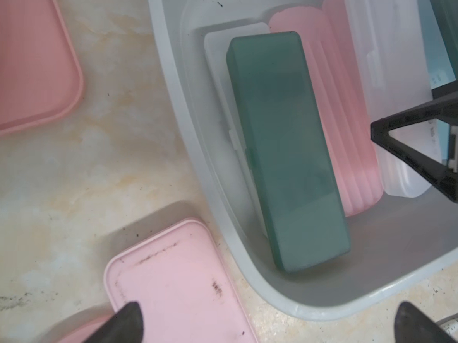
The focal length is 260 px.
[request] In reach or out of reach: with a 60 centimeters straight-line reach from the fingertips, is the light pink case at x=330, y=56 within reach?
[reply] Yes.
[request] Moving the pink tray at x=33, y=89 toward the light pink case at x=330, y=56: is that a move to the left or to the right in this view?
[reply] right
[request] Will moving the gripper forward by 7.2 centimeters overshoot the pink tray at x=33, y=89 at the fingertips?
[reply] No.
